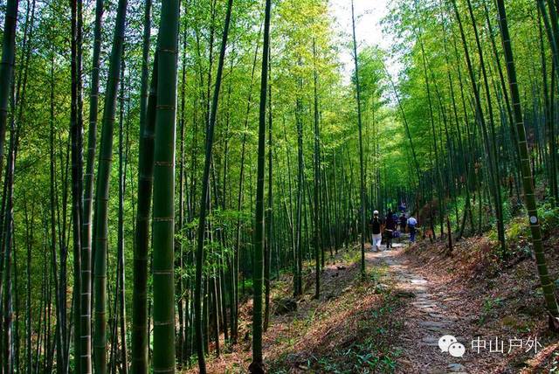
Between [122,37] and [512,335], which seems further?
[512,335]

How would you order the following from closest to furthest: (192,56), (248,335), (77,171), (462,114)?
(77,171)
(192,56)
(248,335)
(462,114)

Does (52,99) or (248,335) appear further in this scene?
(248,335)

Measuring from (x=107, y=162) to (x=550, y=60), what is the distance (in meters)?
9.87

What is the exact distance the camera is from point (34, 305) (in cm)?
1365

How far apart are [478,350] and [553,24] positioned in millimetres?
3809

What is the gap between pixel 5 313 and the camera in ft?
25.5

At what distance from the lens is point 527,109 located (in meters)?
18.5

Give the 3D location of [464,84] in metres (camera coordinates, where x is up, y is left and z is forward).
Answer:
(2.61, -4.70, 9.53)

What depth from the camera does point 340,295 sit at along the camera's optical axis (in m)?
8.66

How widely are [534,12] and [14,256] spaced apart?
1152 cm

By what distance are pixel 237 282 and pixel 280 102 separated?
445 centimetres

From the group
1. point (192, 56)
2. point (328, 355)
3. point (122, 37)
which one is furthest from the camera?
point (192, 56)

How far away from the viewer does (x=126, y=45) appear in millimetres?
4230

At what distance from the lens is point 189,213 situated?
7852 millimetres

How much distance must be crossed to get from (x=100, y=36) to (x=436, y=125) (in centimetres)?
1211

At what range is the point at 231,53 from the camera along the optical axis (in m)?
6.75

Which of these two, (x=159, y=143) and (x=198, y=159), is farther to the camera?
(x=198, y=159)

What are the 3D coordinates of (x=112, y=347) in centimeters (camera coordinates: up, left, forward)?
(-366, 382, 855)

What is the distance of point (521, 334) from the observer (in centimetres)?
398

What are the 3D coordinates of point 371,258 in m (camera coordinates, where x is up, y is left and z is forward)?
(-2.22, -2.87, 11.67)

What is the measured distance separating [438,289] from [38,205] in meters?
9.44

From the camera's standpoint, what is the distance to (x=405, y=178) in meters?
25.7
